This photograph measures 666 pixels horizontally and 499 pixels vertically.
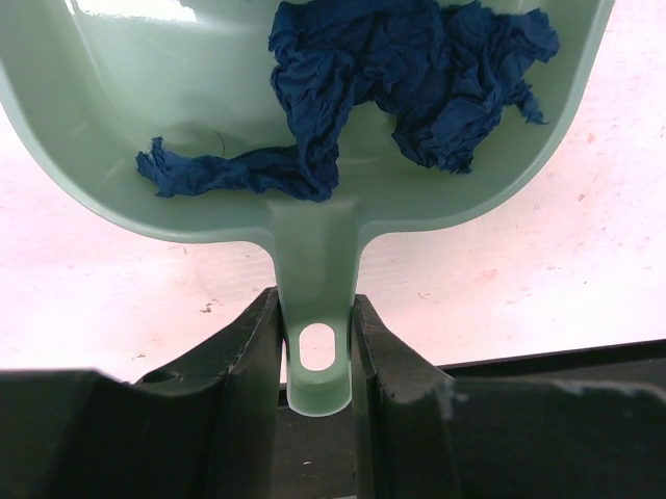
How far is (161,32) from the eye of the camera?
0.395 ft

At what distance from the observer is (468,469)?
30 millimetres

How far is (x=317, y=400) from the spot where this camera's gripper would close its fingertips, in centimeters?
3.7

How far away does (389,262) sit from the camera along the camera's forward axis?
187 millimetres

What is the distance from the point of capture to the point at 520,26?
0.338 ft

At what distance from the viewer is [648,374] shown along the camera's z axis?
0.870 ft

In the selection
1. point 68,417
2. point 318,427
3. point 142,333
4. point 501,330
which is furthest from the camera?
point 318,427

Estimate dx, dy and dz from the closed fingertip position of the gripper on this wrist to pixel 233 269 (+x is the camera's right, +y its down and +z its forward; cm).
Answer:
(-3.8, -1.0, 3.2)

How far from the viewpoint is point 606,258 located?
19.8 cm

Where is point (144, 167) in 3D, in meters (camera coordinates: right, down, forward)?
(-0.056, -0.026, 0.121)

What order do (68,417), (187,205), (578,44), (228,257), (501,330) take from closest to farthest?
(68,417), (578,44), (187,205), (228,257), (501,330)

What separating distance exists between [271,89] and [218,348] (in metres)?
0.087

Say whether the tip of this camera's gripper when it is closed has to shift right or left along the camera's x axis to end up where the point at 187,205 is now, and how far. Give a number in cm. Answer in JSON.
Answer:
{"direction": "left", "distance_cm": 3.7}

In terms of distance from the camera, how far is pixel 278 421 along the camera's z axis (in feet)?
0.840

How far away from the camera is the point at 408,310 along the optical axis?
8.18 inches

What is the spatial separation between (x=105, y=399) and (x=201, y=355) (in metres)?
0.050

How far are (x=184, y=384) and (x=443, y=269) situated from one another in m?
0.147

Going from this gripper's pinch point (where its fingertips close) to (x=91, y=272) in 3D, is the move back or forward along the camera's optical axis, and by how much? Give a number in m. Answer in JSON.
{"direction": "forward", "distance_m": 0.026}

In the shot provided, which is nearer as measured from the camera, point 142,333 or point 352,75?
point 352,75

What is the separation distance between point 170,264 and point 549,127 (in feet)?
0.493

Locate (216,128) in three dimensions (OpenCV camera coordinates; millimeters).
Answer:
(-39, -43, 139)

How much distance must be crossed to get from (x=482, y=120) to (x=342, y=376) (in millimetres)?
97

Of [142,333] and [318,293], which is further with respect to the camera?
[142,333]

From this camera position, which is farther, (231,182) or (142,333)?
(142,333)

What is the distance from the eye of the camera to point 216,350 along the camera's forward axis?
90 mm

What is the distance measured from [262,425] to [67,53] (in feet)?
0.381

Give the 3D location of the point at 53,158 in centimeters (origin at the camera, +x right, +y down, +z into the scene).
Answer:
(-6.9, -2.4, 10.1)
